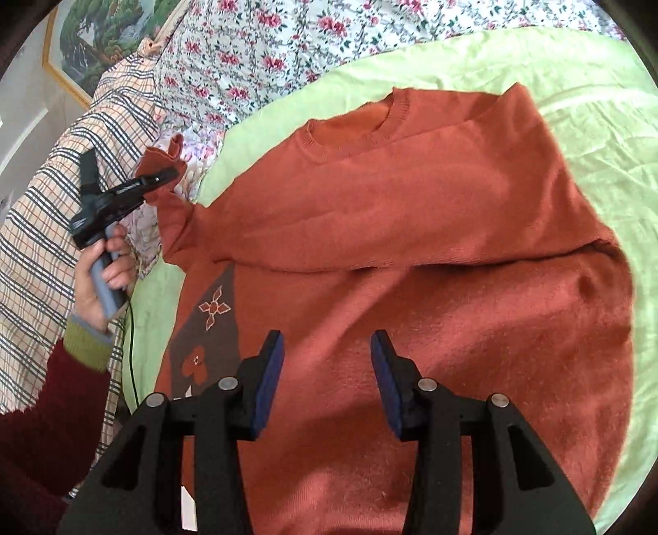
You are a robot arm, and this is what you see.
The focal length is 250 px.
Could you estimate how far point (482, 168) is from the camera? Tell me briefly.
Relative to the camera, point (482, 168) sits at a depth of 170 millimetres.
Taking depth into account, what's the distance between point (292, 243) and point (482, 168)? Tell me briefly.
The distance of point (292, 243) from point (482, 168) is about 177 millimetres.
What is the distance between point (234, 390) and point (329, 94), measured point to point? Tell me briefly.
Taking depth into account, point (234, 390) and point (329, 94) are 447 millimetres apart.
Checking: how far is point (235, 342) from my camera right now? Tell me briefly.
Measured from the camera, point (235, 342) is 222 millimetres away.
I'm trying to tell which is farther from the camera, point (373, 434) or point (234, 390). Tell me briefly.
Measured from the camera, the farther of point (373, 434) and point (234, 390) is point (373, 434).
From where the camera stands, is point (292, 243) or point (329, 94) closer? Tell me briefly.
Of point (329, 94) and point (292, 243), the one nearer the lens is point (292, 243).
